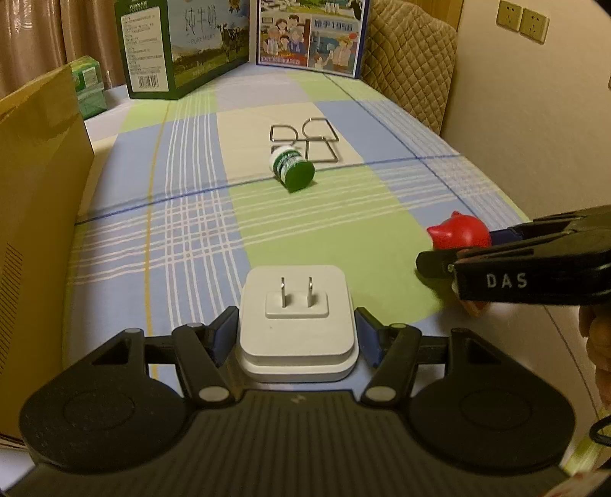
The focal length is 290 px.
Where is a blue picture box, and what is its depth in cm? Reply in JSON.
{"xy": [309, 34], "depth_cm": 46.4}
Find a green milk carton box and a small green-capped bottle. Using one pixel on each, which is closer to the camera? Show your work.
Green milk carton box: pixel (179, 41), depth ≈ 33.9 cm
Small green-capped bottle: pixel (291, 168), depth ≈ 24.1 cm
Comparison: 24.1 < 33.9
Closer to the camera: small green-capped bottle
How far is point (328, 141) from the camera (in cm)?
32.2
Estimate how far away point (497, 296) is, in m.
0.100
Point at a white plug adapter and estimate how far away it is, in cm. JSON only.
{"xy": [297, 317], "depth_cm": 13.3}
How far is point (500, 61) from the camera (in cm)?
54.3
